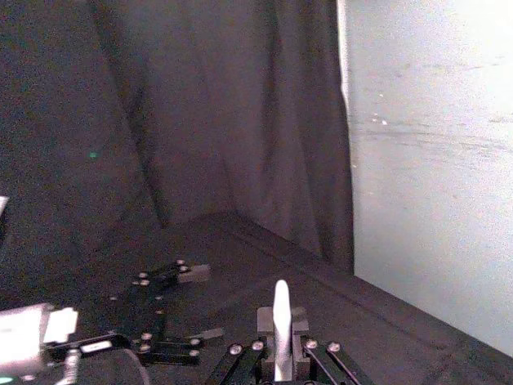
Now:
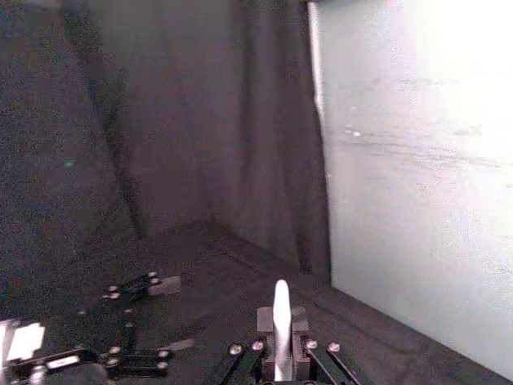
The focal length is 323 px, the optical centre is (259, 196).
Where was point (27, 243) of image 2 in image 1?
[56, 232]
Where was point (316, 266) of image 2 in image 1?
[339, 259]
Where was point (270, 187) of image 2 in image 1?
[293, 178]
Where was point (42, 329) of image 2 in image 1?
[76, 313]
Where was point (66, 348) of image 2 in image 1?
[99, 333]
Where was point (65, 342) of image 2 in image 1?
[98, 327]
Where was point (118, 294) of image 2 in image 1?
[147, 281]
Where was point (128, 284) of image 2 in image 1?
[157, 271]
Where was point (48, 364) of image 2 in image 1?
[82, 348]
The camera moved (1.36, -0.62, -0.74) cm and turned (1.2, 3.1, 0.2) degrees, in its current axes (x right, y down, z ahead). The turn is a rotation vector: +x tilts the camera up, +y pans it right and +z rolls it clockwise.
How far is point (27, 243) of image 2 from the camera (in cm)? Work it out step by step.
In image 1: (56, 232)
Lens distortion: small
With the camera's turn undone = (56, 232) rotated by (-1.2, -3.1, -0.2) degrees = (30, 241)
Shift in x = 30 - 27 = 3 px, too small to triangulate
Depth ≈ 64.2 cm
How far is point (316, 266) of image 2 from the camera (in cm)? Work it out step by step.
In image 1: (339, 259)
Lens distortion: small
With the camera's turn undone = (339, 259) rotated by (-1.2, -3.1, -0.2) degrees = (321, 265)
Shift in x = 321 - 316 = 5 px, too small to triangulate
Depth ≈ 90.6 cm
